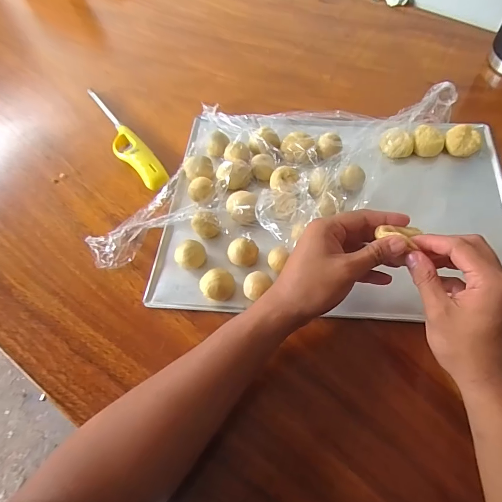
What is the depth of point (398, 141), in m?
0.481
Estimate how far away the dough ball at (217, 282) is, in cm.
39.6
